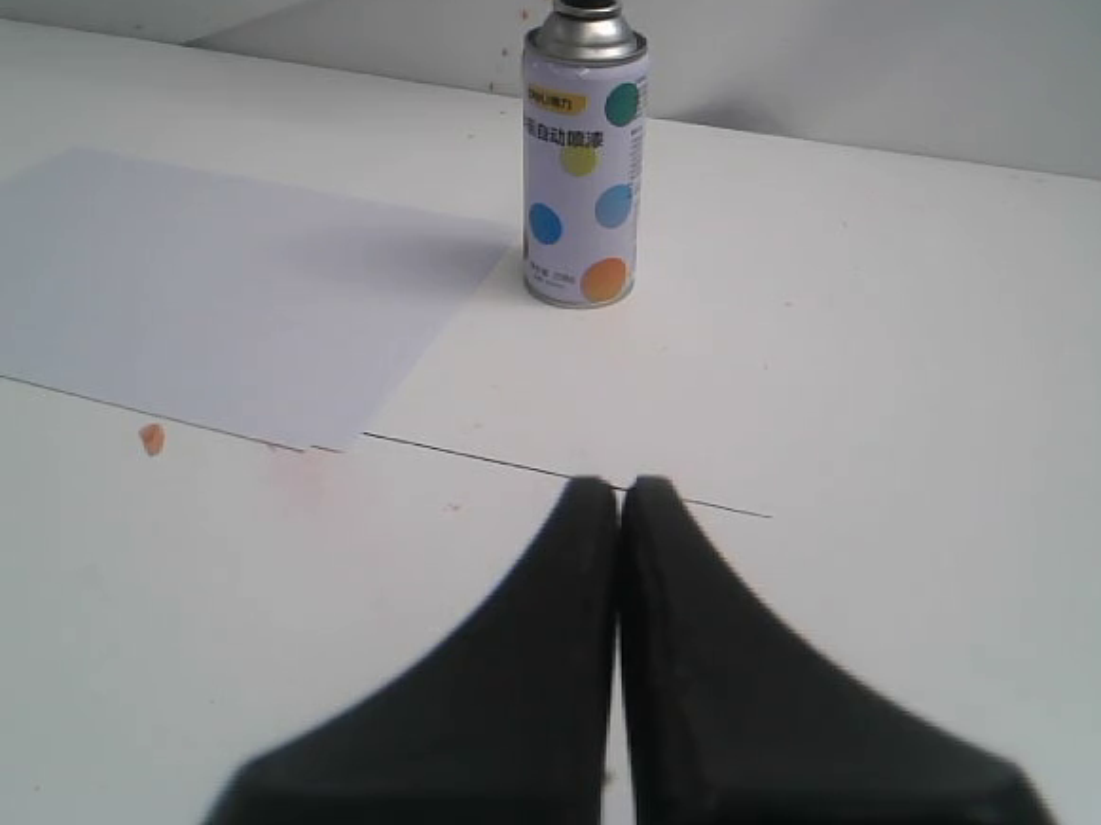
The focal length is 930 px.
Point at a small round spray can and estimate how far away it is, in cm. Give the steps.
Position in the image: (582, 57)
Edges: (523, 133), (643, 133)
Span in the image = 643 - 523 = 120 px
Actual span: about 5.7 cm
Depth = focal length * actual span / span in the image = 930 * 5.7 / 120 = 44.2 cm
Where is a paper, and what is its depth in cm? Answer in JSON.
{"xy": [237, 304], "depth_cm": 48.0}
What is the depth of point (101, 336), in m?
0.450
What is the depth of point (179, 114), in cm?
68.7
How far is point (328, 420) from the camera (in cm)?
40.8
